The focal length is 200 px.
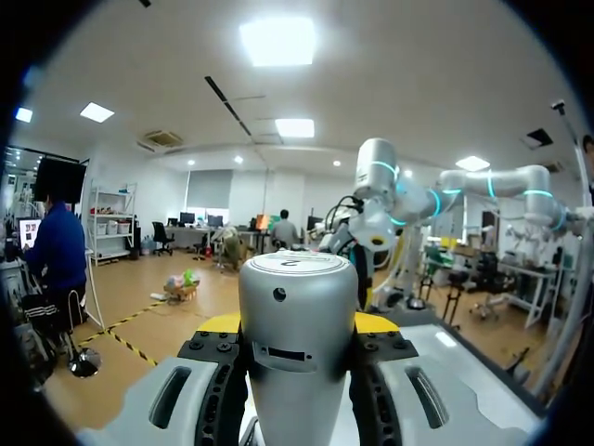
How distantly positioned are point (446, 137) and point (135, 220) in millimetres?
6491

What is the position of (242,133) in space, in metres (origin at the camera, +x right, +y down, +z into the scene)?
(-1.087, -1.781, 3.194)

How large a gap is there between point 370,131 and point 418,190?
293.9 centimetres

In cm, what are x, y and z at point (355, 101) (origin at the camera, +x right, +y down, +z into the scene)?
(68.6, -162.8, 204.2)

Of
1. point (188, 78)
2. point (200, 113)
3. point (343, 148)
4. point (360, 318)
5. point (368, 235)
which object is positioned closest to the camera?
point (360, 318)

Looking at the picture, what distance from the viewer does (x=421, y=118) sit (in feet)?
6.66

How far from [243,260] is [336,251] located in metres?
3.54

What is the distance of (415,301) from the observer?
5.802 feet

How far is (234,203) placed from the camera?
4893 millimetres

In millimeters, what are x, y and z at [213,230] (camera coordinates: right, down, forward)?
(-2232, 19, 4599)

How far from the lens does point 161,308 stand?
1.71 m

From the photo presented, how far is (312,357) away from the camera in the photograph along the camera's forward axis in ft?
0.21

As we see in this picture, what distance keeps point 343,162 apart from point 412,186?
407.4 cm

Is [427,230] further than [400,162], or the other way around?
[427,230]

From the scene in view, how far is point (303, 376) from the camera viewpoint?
6.3 centimetres

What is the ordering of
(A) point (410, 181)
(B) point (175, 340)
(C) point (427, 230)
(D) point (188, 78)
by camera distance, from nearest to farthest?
(A) point (410, 181)
(B) point (175, 340)
(D) point (188, 78)
(C) point (427, 230)

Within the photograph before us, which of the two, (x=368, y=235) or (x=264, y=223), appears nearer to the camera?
(x=368, y=235)

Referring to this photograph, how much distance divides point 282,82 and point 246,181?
339.0cm

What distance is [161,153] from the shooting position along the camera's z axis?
3.65 m

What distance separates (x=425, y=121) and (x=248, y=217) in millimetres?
4397

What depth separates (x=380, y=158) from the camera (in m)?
0.39

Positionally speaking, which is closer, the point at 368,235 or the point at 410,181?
the point at 368,235

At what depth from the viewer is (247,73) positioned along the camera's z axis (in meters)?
1.58
